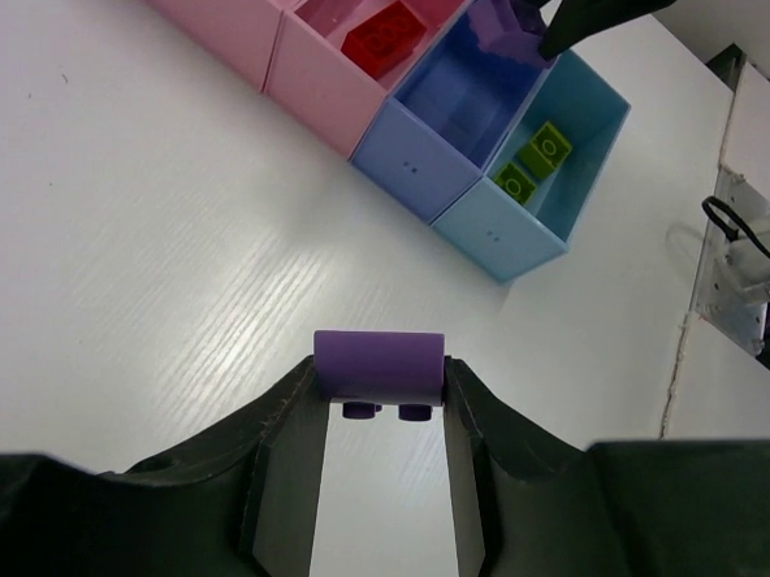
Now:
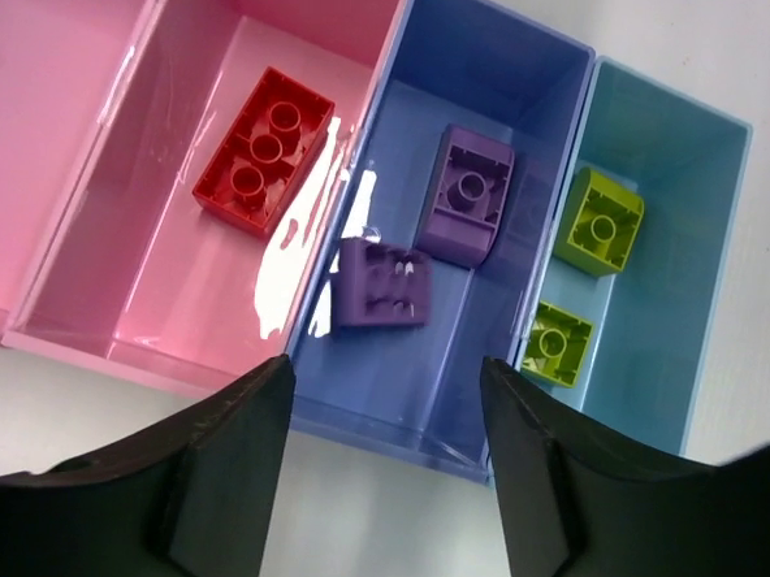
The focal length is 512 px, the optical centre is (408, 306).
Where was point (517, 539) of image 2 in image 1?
on the gripper
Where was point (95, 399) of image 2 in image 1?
[251, 116]
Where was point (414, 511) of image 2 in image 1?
[412, 255]
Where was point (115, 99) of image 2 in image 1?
out of view
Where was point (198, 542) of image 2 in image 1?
on the gripper
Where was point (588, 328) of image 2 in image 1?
[533, 187]
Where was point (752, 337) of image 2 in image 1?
[621, 257]
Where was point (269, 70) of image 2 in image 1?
[399, 2]
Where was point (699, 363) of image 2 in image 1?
[591, 187]
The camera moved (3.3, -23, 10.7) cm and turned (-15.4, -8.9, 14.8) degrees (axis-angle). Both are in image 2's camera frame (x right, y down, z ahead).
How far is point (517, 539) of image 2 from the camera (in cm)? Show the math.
Match in image 1: it moves with the camera, so can't triangulate
Estimated depth ≈ 10.7 cm
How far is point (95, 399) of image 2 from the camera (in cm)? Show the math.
Match in image 1: (251, 116)
Lens distortion: small
With the camera's turn undone = (251, 116) rotated by (15.4, 8.9, -14.8) degrees = (254, -4)
Shift in y = -4 - 399 = -403 px
Pixels from centre = -4 - 306 = -310 px
Depth = (focal length × move down - pixels from centre × move ahead) / shift = (512 × (-23) - (-310) × 10.7) / (-403) = (-11776 - (-3317)) / (-403) = -8459 / (-403) = 21.0 cm
